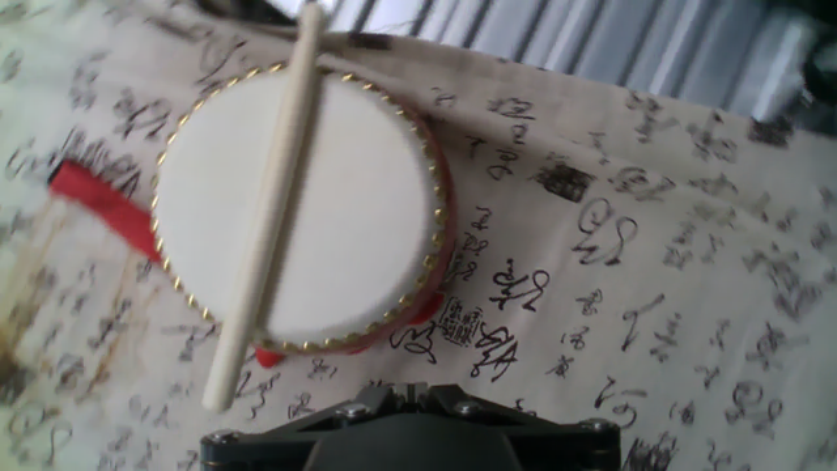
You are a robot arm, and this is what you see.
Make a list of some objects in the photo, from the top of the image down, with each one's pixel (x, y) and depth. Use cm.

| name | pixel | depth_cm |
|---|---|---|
| wooden drumstick | [294, 110] | 31.4 |
| red and white drum | [370, 217] | 32.1 |

